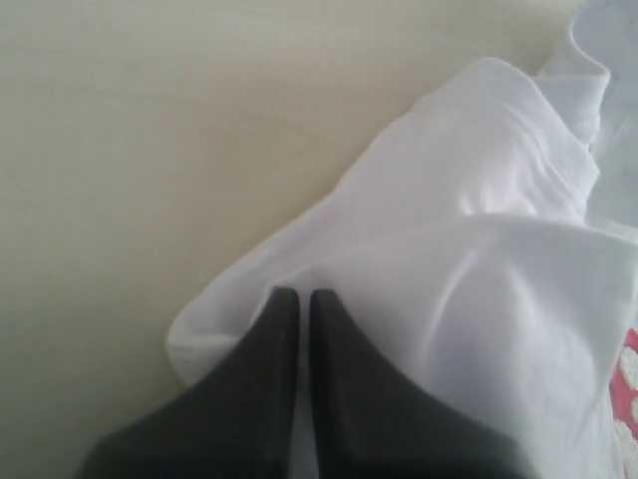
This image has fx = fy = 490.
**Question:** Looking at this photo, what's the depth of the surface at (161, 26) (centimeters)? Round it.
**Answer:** about 14 centimeters

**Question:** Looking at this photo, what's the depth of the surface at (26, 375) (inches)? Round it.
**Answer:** about 4 inches

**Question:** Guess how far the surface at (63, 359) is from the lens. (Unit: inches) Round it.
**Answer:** about 4 inches

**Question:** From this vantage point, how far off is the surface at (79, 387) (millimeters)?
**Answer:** about 110 millimeters

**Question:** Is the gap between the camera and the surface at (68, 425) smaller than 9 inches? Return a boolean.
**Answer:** true

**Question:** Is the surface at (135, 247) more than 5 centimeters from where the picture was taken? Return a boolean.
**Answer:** true

